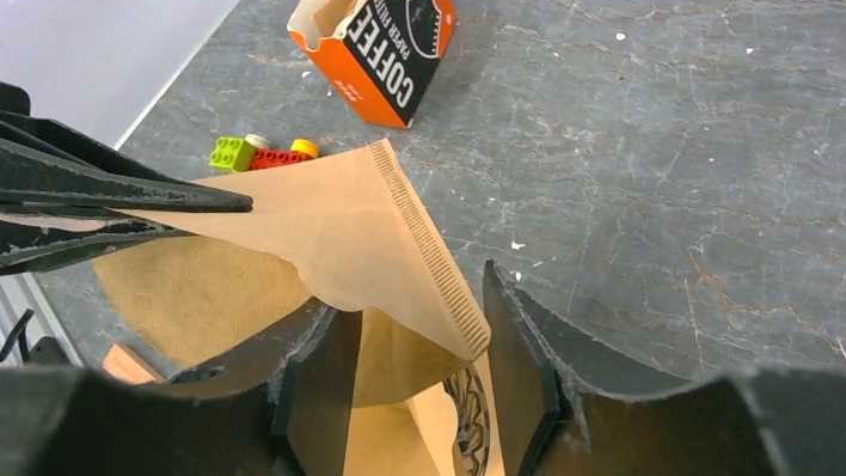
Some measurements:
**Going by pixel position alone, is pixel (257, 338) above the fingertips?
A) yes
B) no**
B)

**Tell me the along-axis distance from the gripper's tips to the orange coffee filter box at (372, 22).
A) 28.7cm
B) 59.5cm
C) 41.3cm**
A)

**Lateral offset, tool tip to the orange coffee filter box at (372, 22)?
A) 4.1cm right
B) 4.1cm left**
B)

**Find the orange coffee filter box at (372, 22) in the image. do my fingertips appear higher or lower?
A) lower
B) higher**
A)

